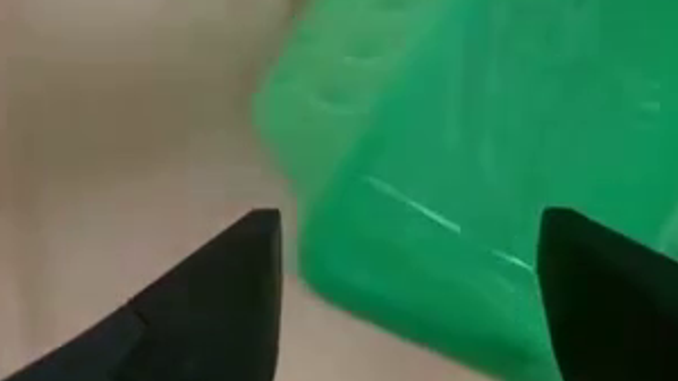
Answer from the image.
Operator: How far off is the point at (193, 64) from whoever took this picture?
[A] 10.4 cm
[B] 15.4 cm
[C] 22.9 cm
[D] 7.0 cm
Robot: B
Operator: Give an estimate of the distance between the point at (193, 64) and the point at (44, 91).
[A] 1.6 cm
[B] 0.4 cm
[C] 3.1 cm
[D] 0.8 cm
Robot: C
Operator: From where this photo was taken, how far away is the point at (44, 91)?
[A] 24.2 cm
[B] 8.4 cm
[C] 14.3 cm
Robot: C
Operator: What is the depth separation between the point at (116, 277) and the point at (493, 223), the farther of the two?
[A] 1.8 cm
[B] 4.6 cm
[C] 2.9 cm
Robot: B
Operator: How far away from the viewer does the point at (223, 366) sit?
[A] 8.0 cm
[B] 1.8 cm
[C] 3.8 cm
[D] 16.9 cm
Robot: A
